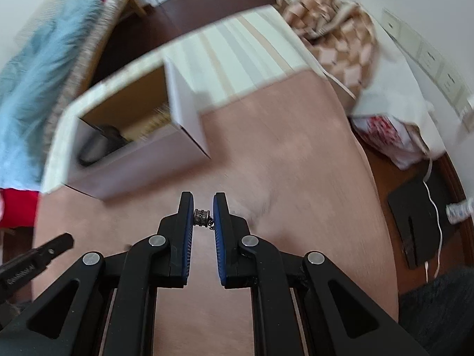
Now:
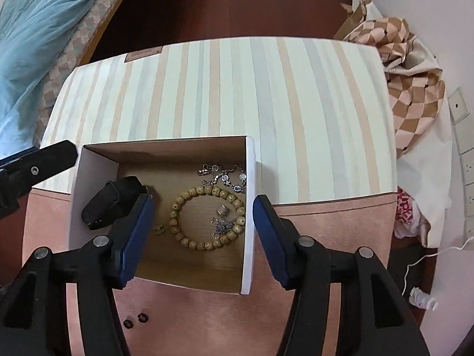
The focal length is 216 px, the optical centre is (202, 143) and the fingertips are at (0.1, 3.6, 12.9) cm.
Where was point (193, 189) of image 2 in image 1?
[152, 121]
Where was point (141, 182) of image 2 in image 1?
[122, 136]
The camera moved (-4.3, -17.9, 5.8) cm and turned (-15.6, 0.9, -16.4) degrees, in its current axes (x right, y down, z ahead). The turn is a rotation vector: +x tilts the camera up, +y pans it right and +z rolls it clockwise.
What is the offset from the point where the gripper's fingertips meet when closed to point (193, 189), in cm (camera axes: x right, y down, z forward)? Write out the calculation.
In image 1: (152, 121)
Lens distortion: small
With the camera's turn undone = (152, 121) rotated by (15.6, -0.9, 16.4) degrees = (162, 44)
Disparity in y = 44 - 189 = -145 px
Pixels from centre = 44 - 143 = -99 px
Depth = (focal length × move down - pixels from centre × move ahead) / disparity = (216 × (-17.9) - (-99) × 5.8) / (-145) = (-3866.4 - (-574.2)) / (-145) = -3292.2 / (-145) = 22.7 cm
Right of the camera = (x - centre x) × depth / focal length = (193 - 202) × 22.7 / 216 = -0.9 cm
Down from the camera = (y - centre y) × depth / focal length = (189 - 143) × 22.7 / 216 = 4.8 cm
Offset = (right, down, depth) - fingertips = (-0.9, 4.8, 22.7) - (0.1, 3.6, 12.9) = (-1.0, 1.2, 9.8) cm
Between the fingers? no
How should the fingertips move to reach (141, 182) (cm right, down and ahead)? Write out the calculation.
In image 1: (122, 136)
Lens distortion: small
With the camera's turn undone = (122, 136) rotated by (15.6, -0.9, 16.4) degrees = (127, 51)
Disparity in y = 51 - 182 = -131 px
Pixels from centre = 51 - 143 = -92 px
Depth = (focal length × move down - pixels from centre × move ahead) / disparity = (216 × (-17.9) - (-92) × 5.8) / (-131) = (-3866.4 - (-533.6)) / (-131) = -3332.8 / (-131) = 25.4 cm
Right of the camera ≈ -7.5 cm
Down from the camera ≈ 4.8 cm
Offset = (right, down, depth) - fingertips = (-7.5, 4.8, 25.4) - (0.1, 3.6, 12.9) = (-7.6, 1.2, 12.5) cm
Between the fingers? no
